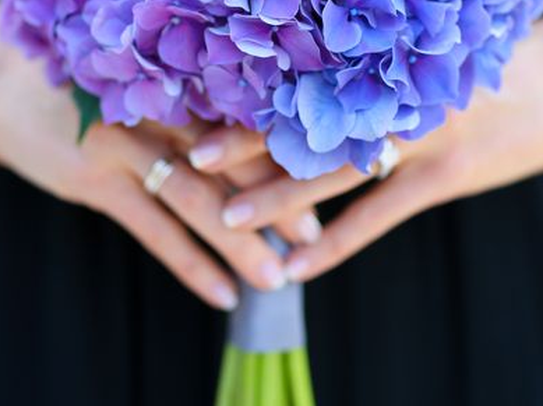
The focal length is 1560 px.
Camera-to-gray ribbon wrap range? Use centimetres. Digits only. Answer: 64.8
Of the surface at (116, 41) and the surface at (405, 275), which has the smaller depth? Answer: surface at (116, 41)
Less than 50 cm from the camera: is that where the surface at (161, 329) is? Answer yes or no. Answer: No.
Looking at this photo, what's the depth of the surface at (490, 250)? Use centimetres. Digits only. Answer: 69.2
